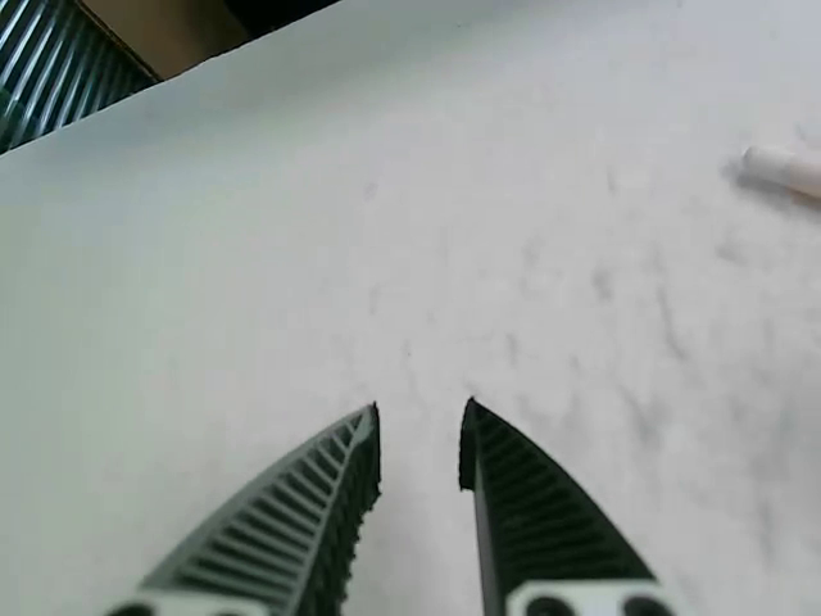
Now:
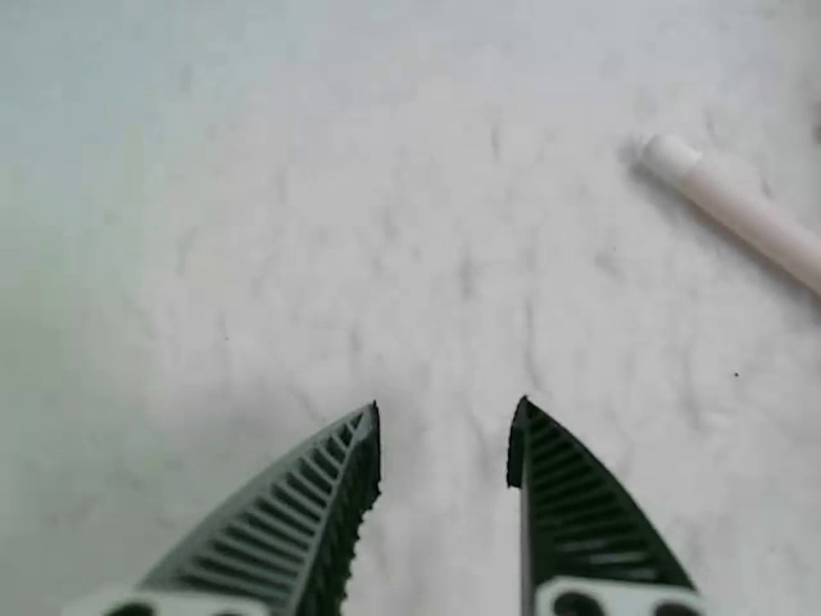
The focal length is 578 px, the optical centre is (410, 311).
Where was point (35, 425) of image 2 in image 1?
[269, 440]
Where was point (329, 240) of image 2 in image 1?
[491, 274]
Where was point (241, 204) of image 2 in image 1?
[421, 259]
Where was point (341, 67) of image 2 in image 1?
[492, 152]
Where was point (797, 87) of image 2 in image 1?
out of view
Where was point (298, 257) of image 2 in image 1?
[467, 290]
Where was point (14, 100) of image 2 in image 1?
[260, 220]
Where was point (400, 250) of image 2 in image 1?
[553, 272]
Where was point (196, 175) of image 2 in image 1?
[387, 245]
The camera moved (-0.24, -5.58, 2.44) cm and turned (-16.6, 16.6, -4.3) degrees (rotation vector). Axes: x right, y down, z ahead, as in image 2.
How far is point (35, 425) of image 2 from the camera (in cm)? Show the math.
Match in image 1: (269, 440)
Lens distortion: small
Corrected for the turn = (269, 440) rotated by (16.6, -16.6, 4.3) degrees = (72, 256)
Shift in y = 256 - 425 = -169 px
Pixels from centre = 256 - 311 = -55 px
Depth = (focal length × move down - pixels from centre × move ahead) / shift = (578 × (-5.58) - (-55) × 2.44) / (-169) = (-3225.24 - (-134.2)) / (-169) = -3091.04 / (-169) = 18.3 cm
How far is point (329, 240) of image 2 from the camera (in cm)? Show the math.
Match in image 1: (491, 274)
Lens distortion: small
Corrected for the turn = (491, 274) rotated by (16.6, -16.6, 4.3) degrees = (330, 97)
Shift in y = 97 - 240 = -143 px
Pixels from centre = 97 - 311 = -214 px
Depth = (focal length × move down - pixels from centre × move ahead) / shift = (578 × (-5.58) - (-214) × 2.44) / (-143) = (-3225.24 - (-522.16)) / (-143) = -2703.08 / (-143) = 18.9 cm
